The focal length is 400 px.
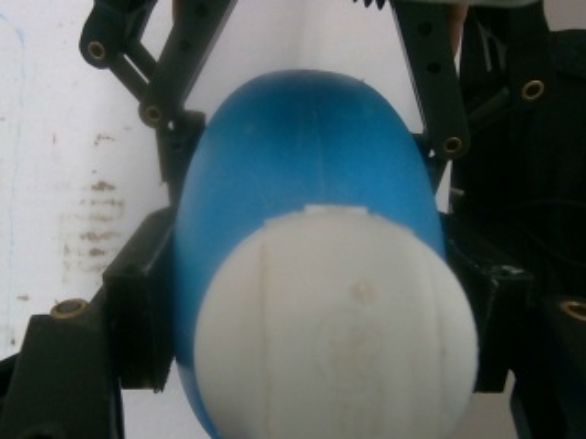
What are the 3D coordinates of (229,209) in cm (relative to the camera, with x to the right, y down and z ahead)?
(-1.1, -0.2, 6.9)

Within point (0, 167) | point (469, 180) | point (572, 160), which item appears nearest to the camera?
point (0, 167)

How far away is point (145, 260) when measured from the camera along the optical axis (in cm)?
7.2

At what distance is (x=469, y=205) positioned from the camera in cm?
44.1

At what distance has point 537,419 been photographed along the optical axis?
0.225 feet

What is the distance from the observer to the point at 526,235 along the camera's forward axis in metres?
0.413

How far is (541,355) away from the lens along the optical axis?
0.068 meters

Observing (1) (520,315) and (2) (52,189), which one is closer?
(1) (520,315)

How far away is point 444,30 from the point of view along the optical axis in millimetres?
89

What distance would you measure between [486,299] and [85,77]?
282 millimetres

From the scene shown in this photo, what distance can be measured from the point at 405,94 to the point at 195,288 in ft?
0.827

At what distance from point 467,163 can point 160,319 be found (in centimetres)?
42.0

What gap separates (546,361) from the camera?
0.066 meters

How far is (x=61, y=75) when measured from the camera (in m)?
0.260

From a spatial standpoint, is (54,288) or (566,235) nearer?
(54,288)

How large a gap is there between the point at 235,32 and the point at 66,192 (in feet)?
0.528

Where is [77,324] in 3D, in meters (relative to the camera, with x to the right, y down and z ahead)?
(-0.036, 0.018, 0.063)
